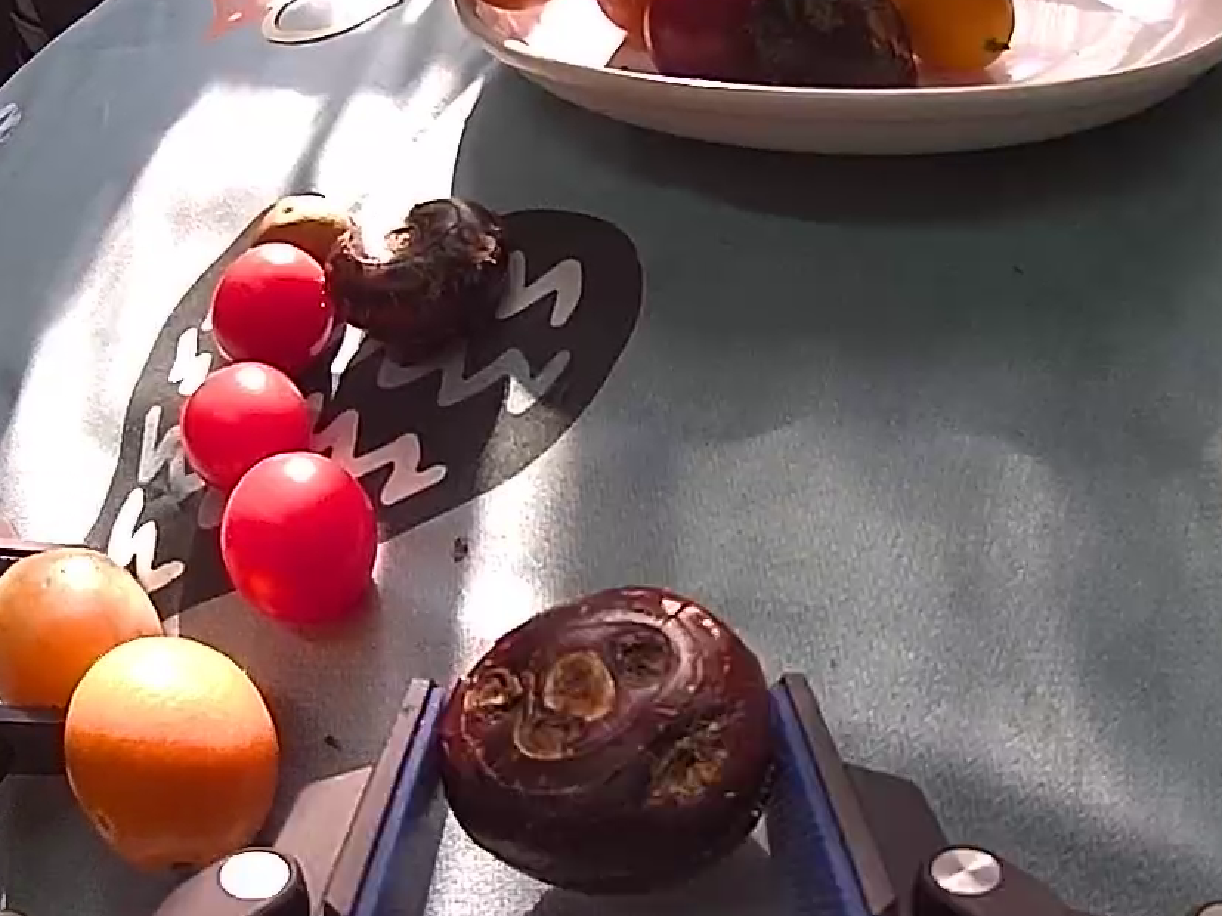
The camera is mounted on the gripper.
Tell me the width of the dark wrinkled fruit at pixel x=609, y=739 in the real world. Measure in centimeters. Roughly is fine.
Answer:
4 cm
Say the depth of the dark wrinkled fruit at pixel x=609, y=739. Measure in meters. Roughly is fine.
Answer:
0.10 m
